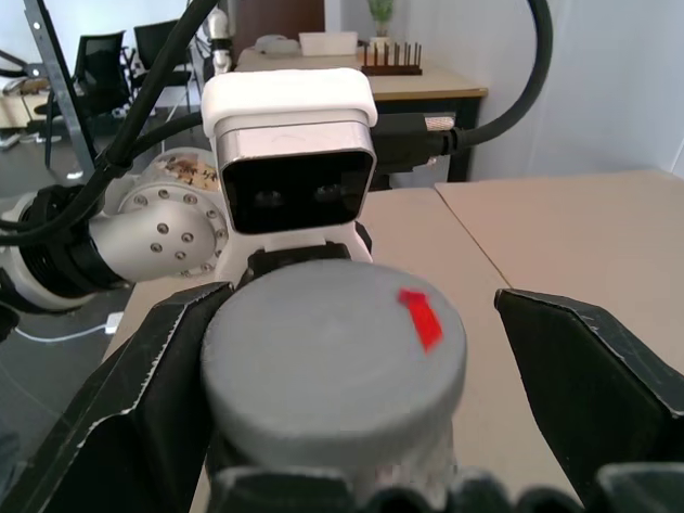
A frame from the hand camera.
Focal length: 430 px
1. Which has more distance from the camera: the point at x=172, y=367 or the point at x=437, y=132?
The point at x=437, y=132.
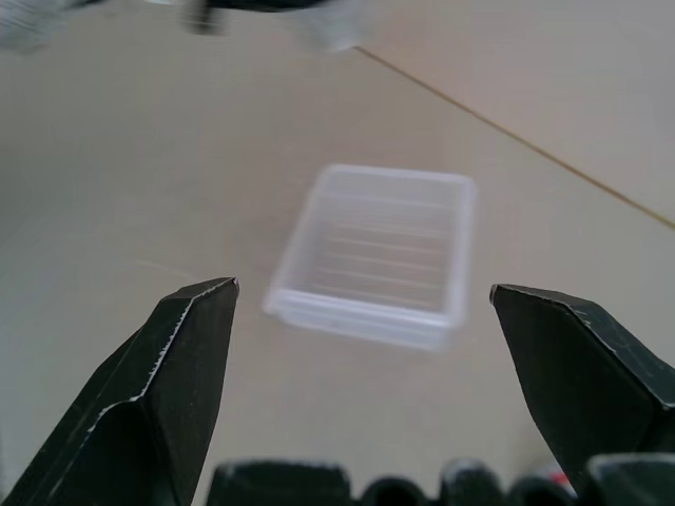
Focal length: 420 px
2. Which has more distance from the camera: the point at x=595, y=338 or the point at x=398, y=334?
The point at x=398, y=334.
